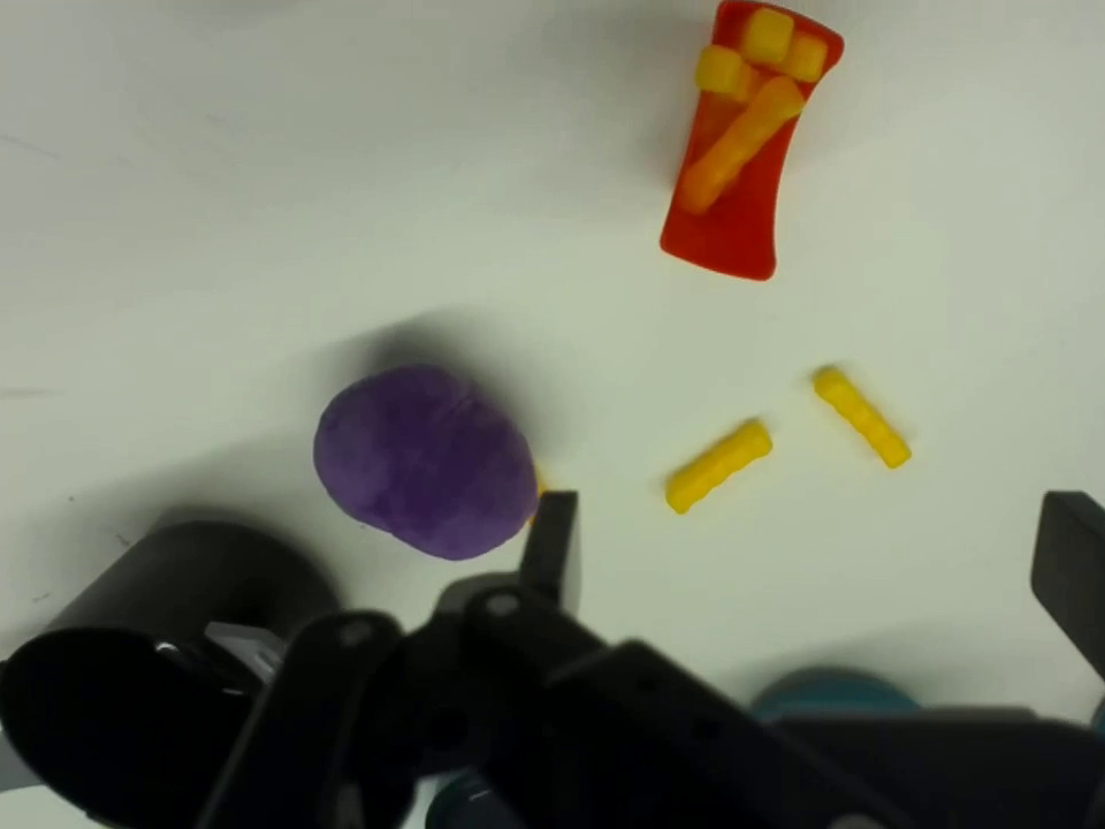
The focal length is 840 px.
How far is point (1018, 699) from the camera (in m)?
0.436
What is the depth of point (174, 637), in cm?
30.8
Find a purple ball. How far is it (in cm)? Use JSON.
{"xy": [421, 456], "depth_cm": 30.5}
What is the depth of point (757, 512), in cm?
38.4
